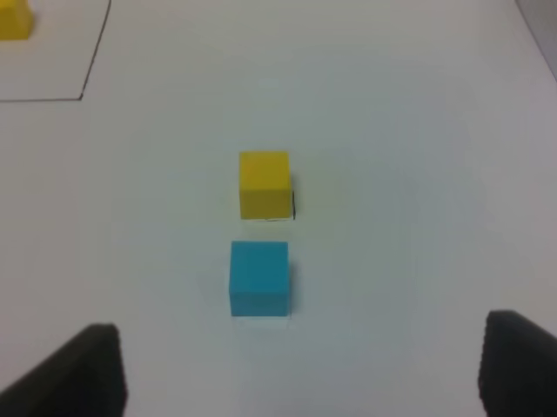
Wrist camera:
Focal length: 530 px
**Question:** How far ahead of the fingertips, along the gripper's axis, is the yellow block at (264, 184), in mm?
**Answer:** Looks like 182 mm.

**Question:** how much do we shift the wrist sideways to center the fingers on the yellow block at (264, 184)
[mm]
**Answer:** My estimate is 6 mm left.

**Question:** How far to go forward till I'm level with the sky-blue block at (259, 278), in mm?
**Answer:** The sky-blue block at (259, 278) is 133 mm ahead.

